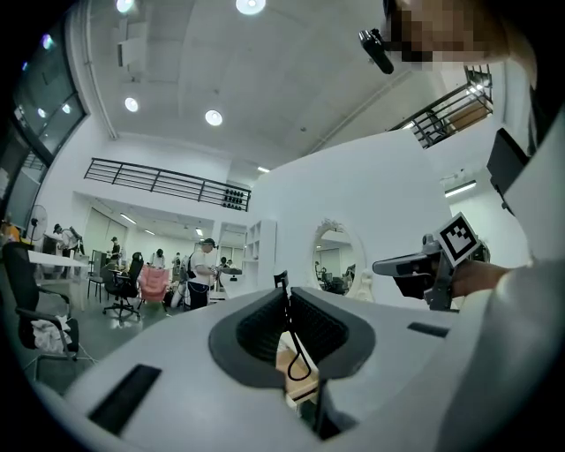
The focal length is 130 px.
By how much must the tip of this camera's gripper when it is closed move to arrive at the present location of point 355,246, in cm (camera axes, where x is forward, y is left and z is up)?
(72.5, -47.2, -10.2)

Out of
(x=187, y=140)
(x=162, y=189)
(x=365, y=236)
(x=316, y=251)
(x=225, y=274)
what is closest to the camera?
(x=365, y=236)

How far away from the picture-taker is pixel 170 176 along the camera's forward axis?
324.8 cm

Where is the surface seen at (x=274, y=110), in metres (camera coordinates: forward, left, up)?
(3.506, 0.302, 3.627)

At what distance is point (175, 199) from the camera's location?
3124 millimetres

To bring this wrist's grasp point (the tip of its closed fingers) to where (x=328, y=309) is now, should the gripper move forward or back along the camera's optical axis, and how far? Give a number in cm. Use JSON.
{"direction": "back", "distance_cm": 4.3}

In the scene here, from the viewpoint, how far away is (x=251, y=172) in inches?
207.08

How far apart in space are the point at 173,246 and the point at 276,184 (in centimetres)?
476.5

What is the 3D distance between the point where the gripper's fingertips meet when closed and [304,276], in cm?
122.4

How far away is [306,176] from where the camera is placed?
1.606 meters

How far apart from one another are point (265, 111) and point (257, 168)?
2.255m

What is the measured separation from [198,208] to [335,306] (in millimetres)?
4175

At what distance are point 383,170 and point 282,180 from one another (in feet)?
5.468

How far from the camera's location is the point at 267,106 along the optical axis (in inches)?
131.93

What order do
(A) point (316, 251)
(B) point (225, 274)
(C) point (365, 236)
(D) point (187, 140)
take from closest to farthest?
(C) point (365, 236) < (A) point (316, 251) < (B) point (225, 274) < (D) point (187, 140)

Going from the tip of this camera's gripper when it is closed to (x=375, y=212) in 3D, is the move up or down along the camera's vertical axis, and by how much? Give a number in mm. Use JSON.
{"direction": "up", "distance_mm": 130}

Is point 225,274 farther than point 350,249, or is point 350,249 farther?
point 225,274

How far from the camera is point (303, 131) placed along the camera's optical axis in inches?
167.84

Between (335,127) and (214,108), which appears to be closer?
(214,108)

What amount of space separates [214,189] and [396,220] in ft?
14.723

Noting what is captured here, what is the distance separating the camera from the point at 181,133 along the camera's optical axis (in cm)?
340.2

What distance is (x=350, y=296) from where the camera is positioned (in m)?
0.767

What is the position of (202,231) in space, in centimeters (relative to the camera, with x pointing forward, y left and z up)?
(433.2, 292.8, -28.3)

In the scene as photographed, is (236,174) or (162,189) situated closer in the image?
(162,189)

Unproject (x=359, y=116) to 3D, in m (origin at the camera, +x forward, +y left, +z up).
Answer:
(3.530, -2.633, 3.779)

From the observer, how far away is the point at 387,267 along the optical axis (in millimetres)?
204

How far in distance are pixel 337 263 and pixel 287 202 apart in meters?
1.178
